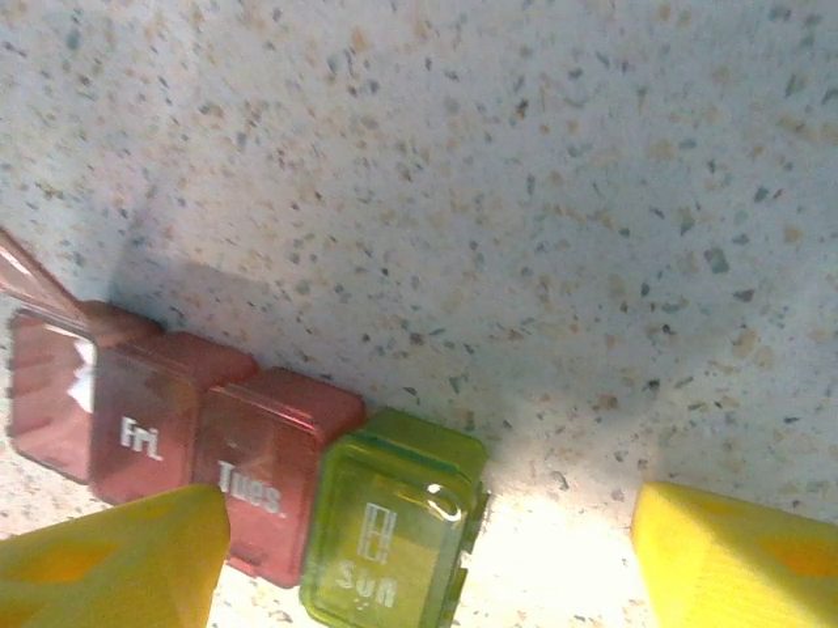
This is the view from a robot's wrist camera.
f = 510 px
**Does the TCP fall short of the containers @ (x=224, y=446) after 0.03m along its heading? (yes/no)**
No.

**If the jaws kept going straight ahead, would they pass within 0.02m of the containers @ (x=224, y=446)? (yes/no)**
No.

